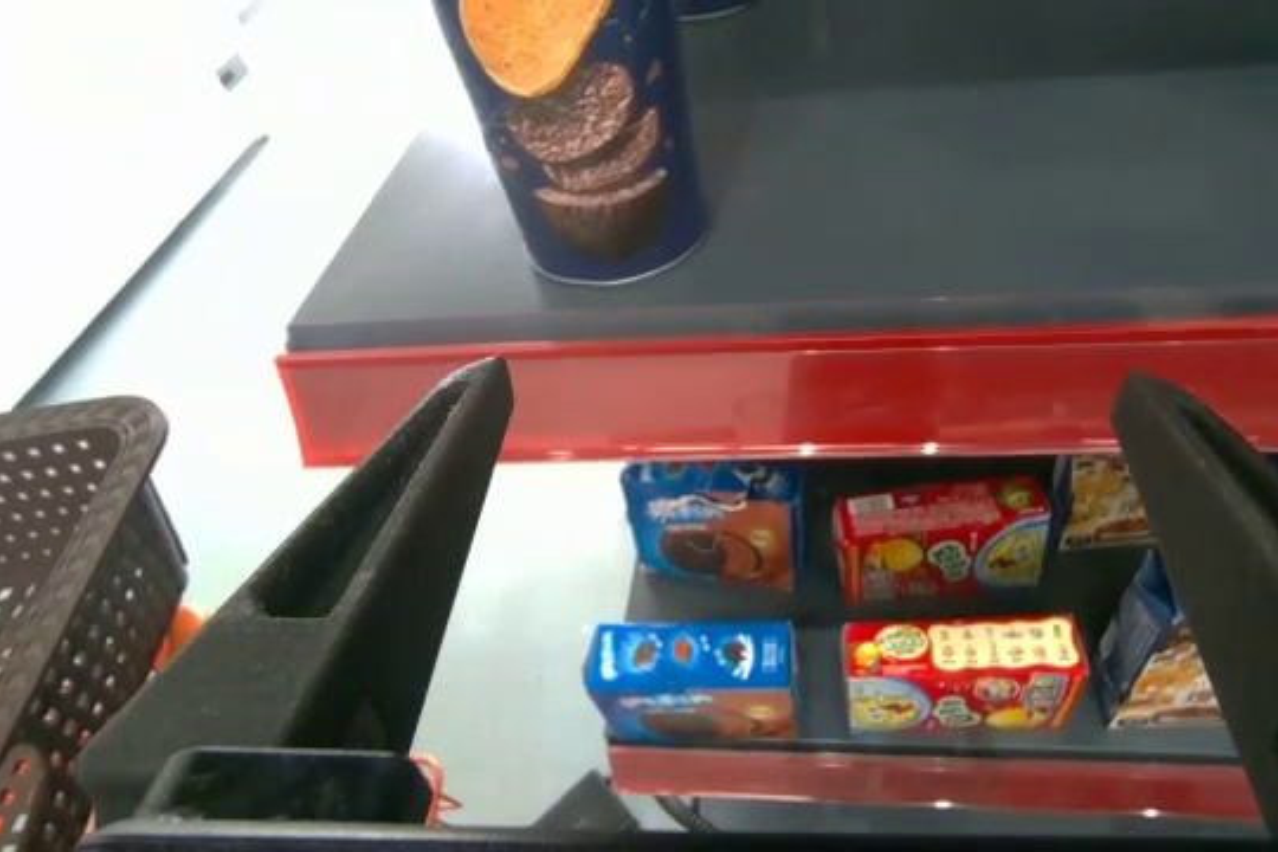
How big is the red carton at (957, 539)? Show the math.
Real span ≈ 14.9 cm
Edges: (838, 551), (1047, 530)
Span in the image = √((1047 − 838)² + (551 − 530)²) = 210 px
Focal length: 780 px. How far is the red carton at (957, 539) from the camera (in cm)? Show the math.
Depth = focal length × real span ÷ span in the image = 780 × 14.9 ÷ 210 = 55.3 cm
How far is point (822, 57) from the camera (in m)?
0.333
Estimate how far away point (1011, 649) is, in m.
0.482
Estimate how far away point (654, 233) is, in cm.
24.5
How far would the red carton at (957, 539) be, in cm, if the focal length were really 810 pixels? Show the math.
Depth = focal length × real span ÷ span in the image = 810 × 14.9 ÷ 210 = 57.5 cm
